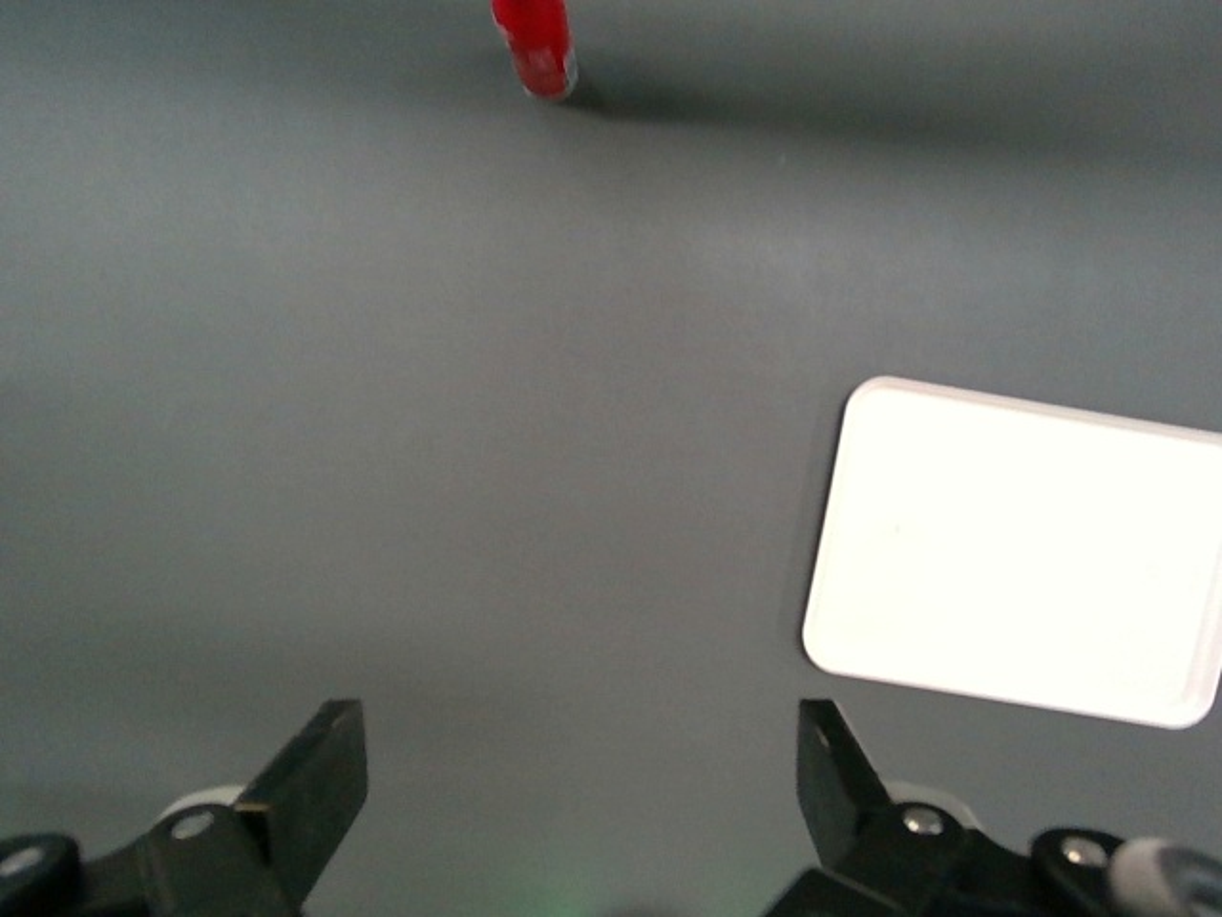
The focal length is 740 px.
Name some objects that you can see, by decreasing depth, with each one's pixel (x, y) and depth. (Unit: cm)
1. white rectangular tray: [972, 543]; 64.6 cm
2. red marker: [537, 35]; 52.2 cm

